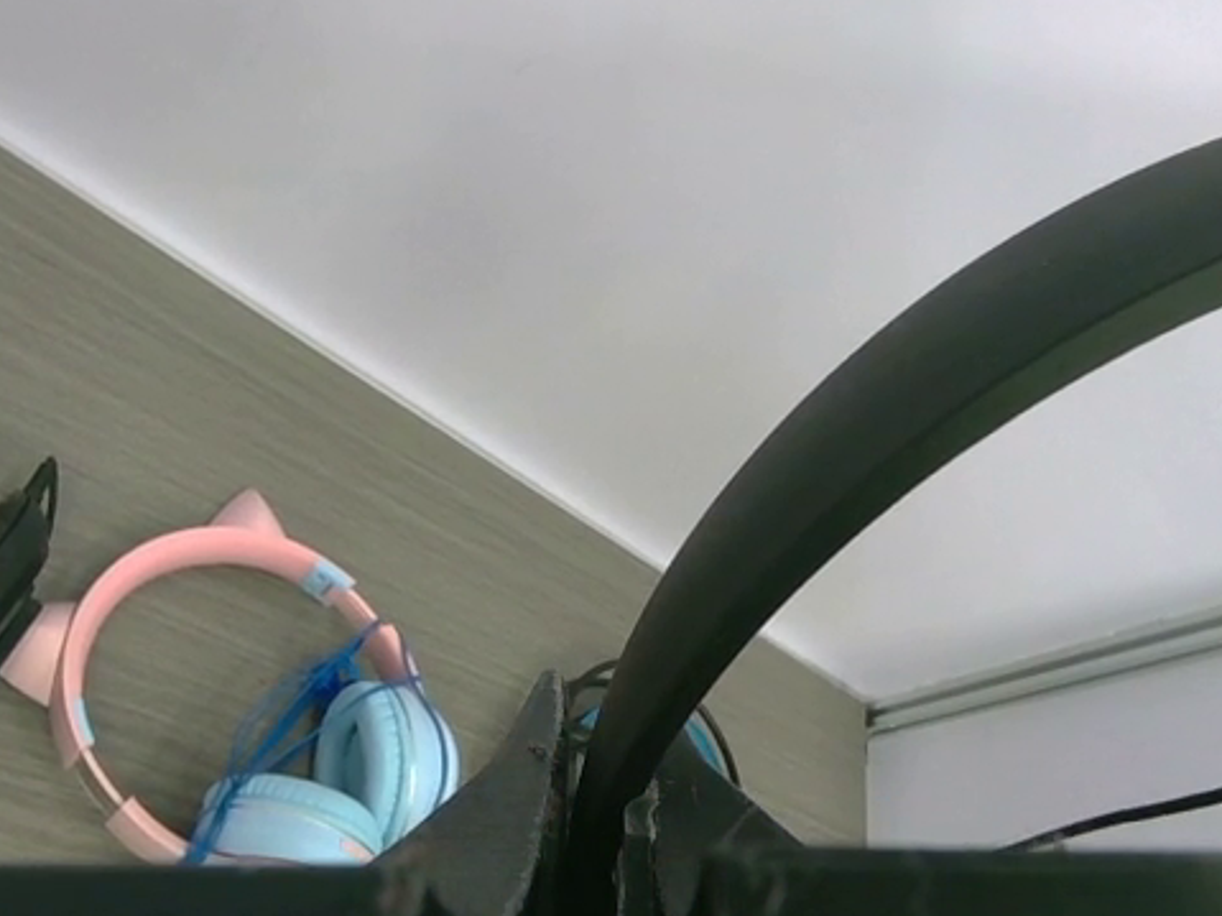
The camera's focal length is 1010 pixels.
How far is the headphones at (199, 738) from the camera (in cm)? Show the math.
Physical span ≈ 17.2 cm
Opposite edges: (100, 808), (376, 616)
Apparent span = √((376 − 100)² + (808 − 616)²) = 336 px
Depth = focal length × physical span ÷ apparent span = 1010 × 17.2 ÷ 336 = 51.7 cm
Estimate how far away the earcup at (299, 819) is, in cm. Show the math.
Physical span ≈ 6.8 cm
Opposite edges: (228, 814), (375, 825)
Apparent span = √((375 − 228)² + (825 − 814)²) = 147 px
Depth = focal length × physical span ÷ apparent span = 1010 × 6.8 ÷ 147 = 46.7 cm
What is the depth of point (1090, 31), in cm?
44.8
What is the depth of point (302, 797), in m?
0.457
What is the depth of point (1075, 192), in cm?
51.5
